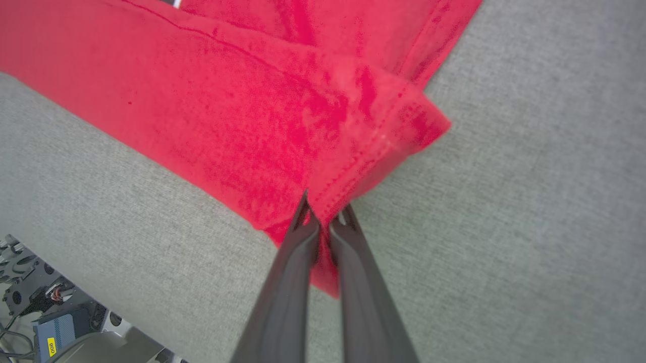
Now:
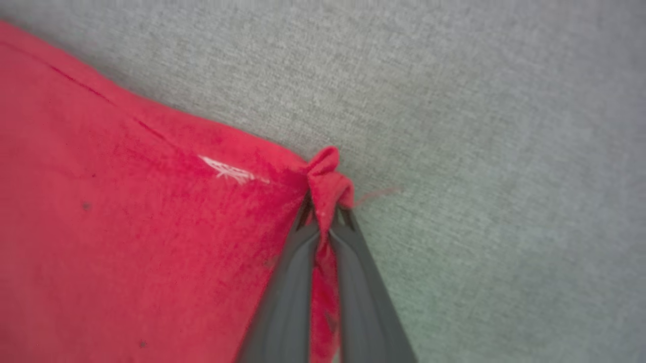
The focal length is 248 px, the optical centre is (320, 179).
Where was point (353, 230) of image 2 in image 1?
on the gripper
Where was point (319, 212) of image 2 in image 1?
moved
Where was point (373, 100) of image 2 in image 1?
out of view
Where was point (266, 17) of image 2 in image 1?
out of view
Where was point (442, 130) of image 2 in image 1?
out of view
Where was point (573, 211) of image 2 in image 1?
out of view
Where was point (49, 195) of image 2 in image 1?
out of view
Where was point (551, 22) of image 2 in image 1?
out of view
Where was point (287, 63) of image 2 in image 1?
out of view
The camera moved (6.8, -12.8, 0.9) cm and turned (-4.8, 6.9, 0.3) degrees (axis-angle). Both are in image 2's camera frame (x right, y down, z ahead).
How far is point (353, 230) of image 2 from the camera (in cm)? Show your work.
Same point in image 1: it moves with the camera, so can't triangulate
Estimated depth ~ 7.9 cm
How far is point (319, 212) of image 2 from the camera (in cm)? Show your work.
Same point in image 1: it moved, so can't triangulate
Estimated depth ~ 8.6 cm
